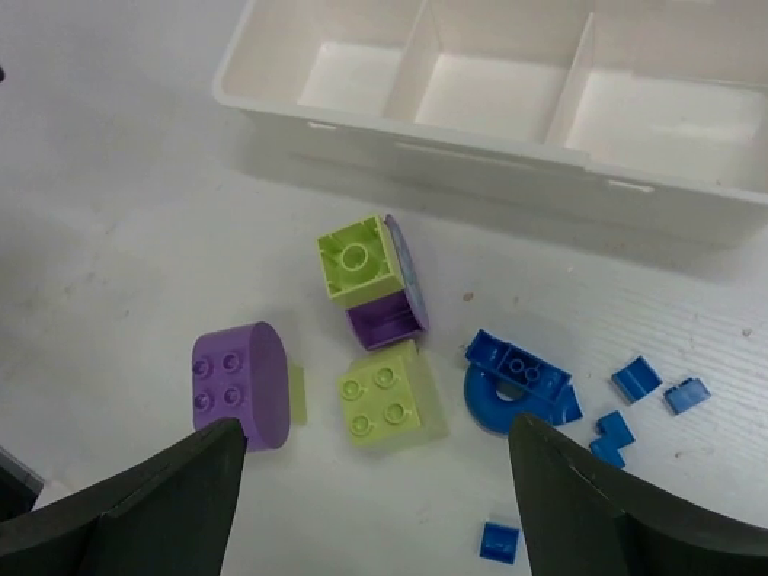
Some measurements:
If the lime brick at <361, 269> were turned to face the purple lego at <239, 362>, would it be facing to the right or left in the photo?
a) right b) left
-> b
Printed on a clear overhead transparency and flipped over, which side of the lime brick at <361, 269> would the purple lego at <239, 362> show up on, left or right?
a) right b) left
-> a
